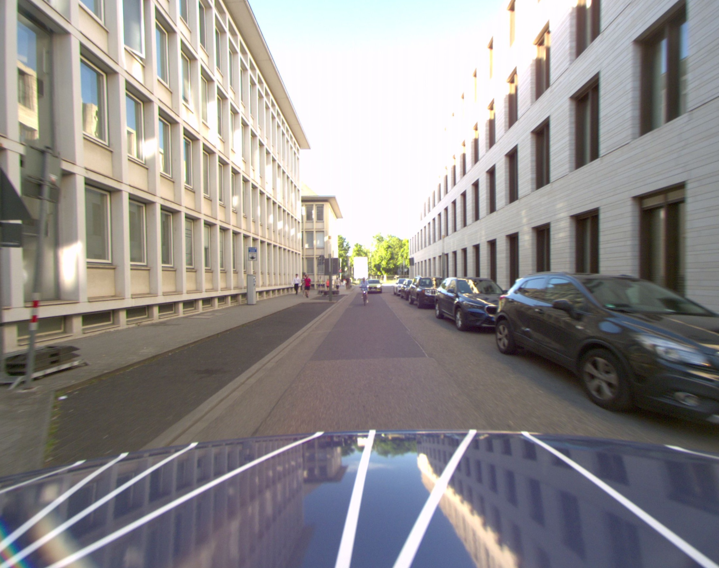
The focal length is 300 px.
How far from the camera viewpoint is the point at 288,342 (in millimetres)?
8274

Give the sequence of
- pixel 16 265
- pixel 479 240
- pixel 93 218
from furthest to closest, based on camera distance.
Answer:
pixel 479 240 > pixel 93 218 > pixel 16 265

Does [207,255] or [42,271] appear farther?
[207,255]

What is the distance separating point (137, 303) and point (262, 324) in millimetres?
3823

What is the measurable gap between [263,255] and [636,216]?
732 inches

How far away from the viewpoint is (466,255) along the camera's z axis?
21685 millimetres

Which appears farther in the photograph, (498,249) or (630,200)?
(498,249)

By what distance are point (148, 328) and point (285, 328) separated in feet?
13.4

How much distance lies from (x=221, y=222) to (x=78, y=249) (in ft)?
25.0

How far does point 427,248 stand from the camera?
1347 inches

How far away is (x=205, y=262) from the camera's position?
13651mm

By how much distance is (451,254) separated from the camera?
24.4 metres

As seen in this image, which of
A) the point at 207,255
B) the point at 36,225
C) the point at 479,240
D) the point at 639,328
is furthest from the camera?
the point at 479,240

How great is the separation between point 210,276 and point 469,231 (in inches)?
628

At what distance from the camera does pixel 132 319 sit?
9.27 m

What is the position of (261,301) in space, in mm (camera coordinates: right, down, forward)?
(-6231, 1107, 19374)

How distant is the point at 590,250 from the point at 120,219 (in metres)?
14.5

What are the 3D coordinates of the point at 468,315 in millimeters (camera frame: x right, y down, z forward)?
(3027, 858, 8030)

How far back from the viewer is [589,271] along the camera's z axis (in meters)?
9.81

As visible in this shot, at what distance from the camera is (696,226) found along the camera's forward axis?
5944 millimetres

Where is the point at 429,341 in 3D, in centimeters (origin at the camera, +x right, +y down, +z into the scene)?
(190, 153, 786)

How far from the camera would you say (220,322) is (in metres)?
10.9

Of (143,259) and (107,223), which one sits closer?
(107,223)
